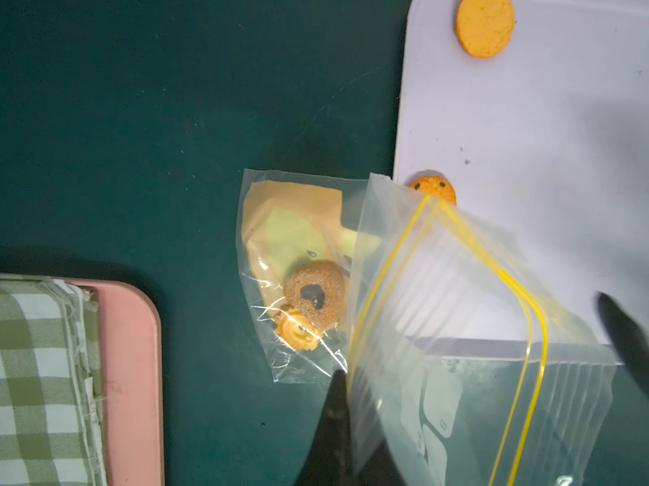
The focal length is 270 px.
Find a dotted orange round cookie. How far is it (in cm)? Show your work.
Pixel: (485, 17)
Edges: (456, 29), (513, 29)
Size in pixels = 513 − 456 = 57 px
Real size ≈ 4.1 cm
Depth = focal length × real size ÷ size in pixels = 270 × 4.1 ÷ 57 = 19.4 cm
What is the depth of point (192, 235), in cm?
21.2
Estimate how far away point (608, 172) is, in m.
0.216
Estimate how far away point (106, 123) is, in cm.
19.6
